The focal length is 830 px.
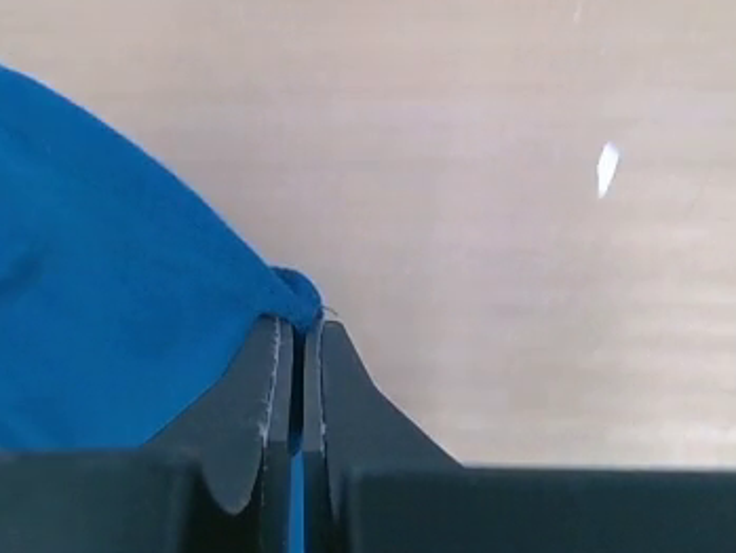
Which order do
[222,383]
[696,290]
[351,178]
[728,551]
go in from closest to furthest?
1. [728,551]
2. [222,383]
3. [696,290]
4. [351,178]

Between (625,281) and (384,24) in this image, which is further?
(384,24)

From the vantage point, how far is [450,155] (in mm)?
593

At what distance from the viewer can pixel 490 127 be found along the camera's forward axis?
1.959ft

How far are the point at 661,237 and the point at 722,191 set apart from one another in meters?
0.053

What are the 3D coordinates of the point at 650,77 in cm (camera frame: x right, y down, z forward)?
(20.1, -14.3, 59.7)

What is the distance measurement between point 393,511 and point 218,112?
618 millimetres

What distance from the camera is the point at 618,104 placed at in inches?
23.32

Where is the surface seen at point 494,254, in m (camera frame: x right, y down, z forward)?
(0.085, -0.016, 0.565)

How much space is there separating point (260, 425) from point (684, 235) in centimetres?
51.4

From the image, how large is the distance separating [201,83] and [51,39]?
14.7 centimetres

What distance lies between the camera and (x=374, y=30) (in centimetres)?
63.6

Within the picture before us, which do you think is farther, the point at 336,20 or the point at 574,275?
the point at 336,20

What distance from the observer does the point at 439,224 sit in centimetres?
57.7

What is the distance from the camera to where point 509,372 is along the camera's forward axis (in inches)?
21.16

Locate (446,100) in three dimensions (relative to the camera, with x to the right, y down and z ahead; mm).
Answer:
(57, -130, 608)

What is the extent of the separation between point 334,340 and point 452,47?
533 millimetres

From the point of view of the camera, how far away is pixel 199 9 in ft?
2.174

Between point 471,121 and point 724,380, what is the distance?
0.789 feet

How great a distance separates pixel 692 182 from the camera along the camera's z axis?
567 millimetres

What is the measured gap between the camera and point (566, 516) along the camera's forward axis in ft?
0.112

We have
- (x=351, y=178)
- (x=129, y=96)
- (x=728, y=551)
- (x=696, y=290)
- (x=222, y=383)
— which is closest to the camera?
(x=728, y=551)

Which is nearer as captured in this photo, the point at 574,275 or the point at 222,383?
the point at 222,383
